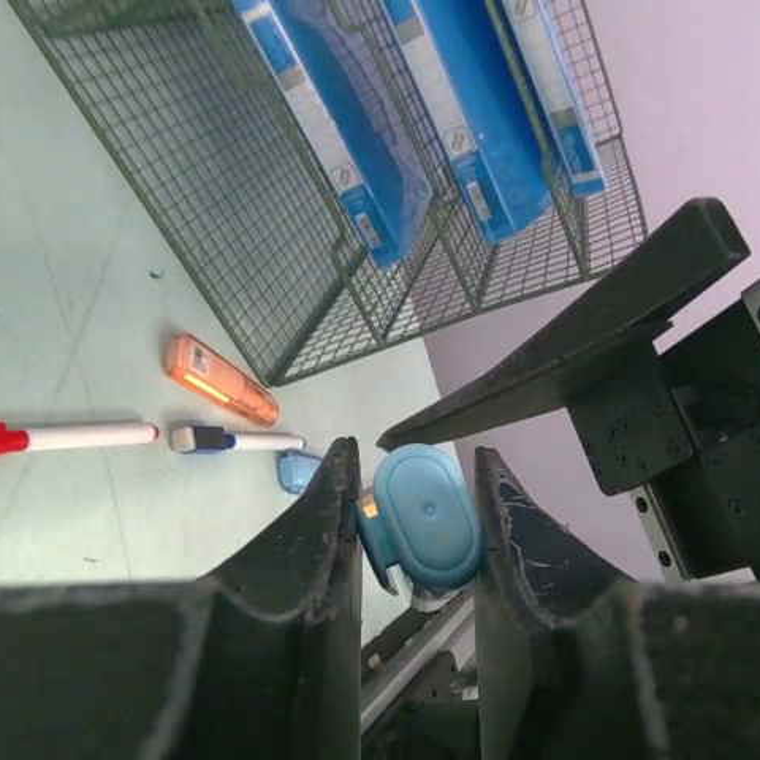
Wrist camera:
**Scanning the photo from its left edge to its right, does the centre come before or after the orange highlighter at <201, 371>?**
after

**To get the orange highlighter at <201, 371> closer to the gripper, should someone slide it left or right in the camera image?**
right

